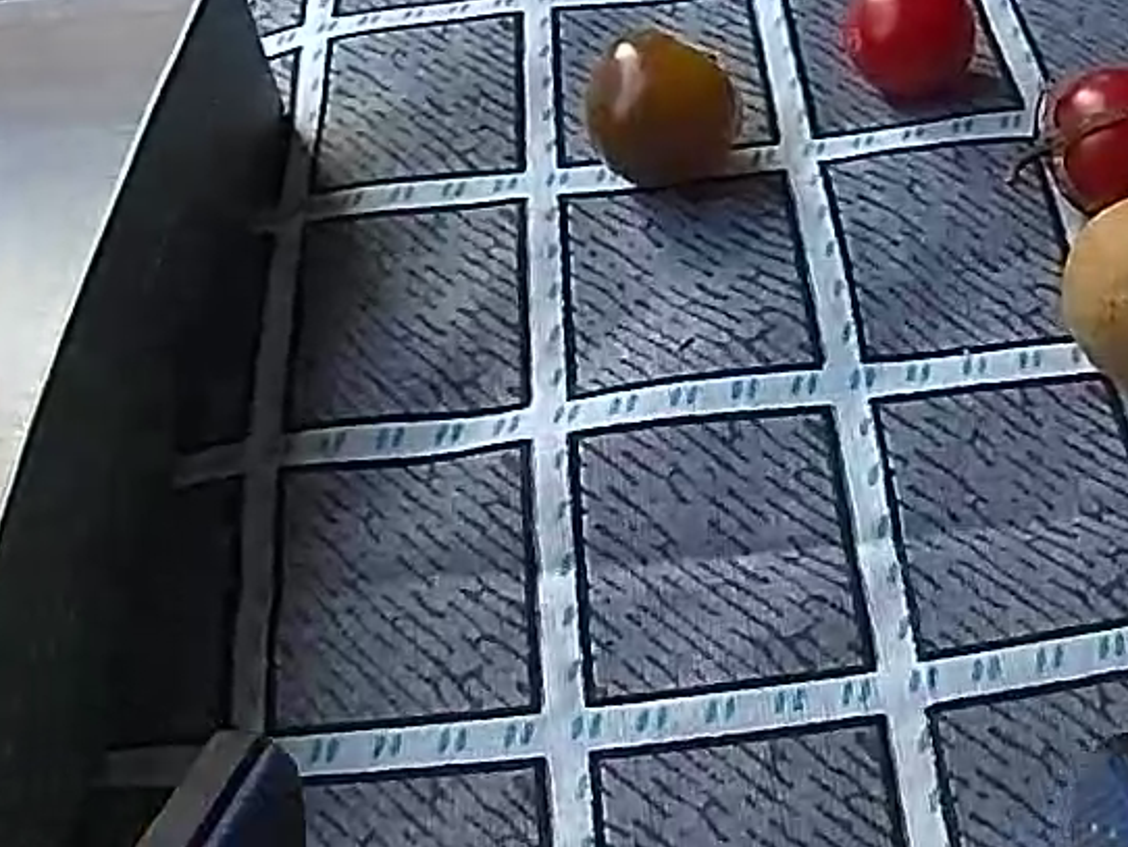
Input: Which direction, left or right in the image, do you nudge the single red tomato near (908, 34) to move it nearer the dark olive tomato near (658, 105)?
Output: left
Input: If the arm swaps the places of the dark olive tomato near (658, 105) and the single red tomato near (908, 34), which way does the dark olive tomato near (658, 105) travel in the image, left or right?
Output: right
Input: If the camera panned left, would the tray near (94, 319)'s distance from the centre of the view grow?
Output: no
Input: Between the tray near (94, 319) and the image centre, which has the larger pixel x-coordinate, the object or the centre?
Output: the centre
